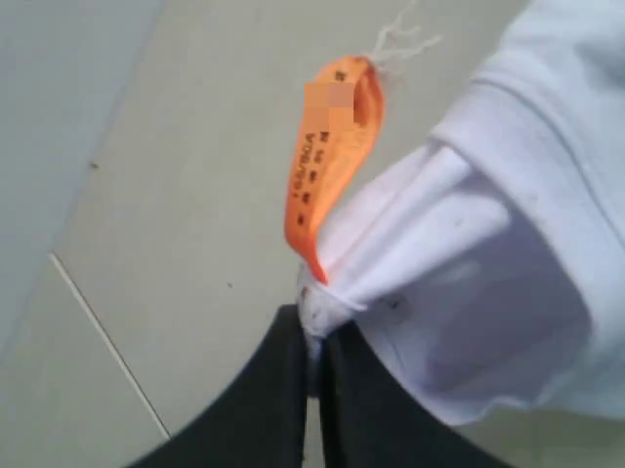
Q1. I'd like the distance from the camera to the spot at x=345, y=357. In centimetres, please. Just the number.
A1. 8.9

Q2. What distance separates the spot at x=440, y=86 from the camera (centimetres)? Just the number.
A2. 31.0

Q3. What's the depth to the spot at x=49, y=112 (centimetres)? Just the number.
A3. 42.0

